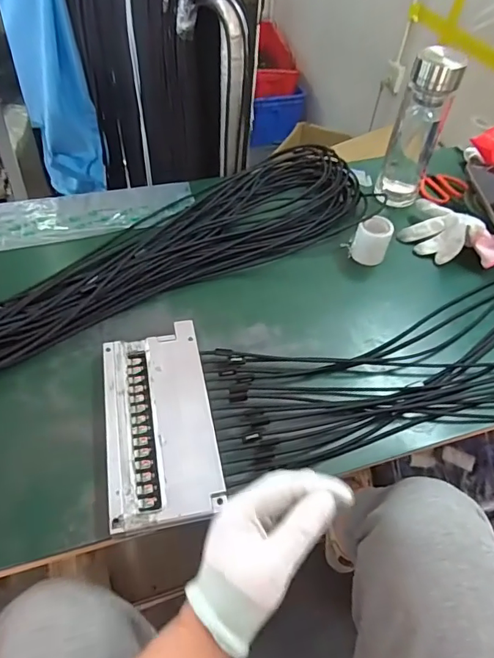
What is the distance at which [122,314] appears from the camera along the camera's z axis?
56.0 centimetres

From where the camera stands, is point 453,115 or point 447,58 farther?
point 453,115

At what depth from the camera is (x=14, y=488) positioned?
1.400ft

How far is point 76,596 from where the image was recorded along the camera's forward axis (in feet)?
1.242

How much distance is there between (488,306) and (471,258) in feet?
0.265

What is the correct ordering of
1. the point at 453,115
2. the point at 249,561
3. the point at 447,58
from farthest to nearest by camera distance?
the point at 453,115 → the point at 447,58 → the point at 249,561

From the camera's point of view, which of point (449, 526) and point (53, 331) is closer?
point (449, 526)

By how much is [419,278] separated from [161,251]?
13.65 inches

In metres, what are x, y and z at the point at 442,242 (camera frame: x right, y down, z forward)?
(0.267, -0.119, 0.654)

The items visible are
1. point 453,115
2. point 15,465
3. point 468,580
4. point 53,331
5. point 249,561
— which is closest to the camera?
point 249,561

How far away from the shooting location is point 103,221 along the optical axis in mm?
669

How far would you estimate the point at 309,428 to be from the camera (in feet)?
1.572

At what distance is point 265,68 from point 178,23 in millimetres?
1847

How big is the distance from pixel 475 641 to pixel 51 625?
330mm

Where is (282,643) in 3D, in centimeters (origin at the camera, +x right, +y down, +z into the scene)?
(7.2, 63.4, 96.6)

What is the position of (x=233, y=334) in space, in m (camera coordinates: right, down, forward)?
(-0.015, 0.006, 0.551)

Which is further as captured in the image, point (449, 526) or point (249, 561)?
point (449, 526)

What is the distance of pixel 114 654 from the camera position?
37.1 cm

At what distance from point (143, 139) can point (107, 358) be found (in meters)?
0.503

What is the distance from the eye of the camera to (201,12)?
24.86 inches

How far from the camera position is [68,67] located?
895mm

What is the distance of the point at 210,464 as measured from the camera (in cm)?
43.4

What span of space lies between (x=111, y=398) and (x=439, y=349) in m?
0.373
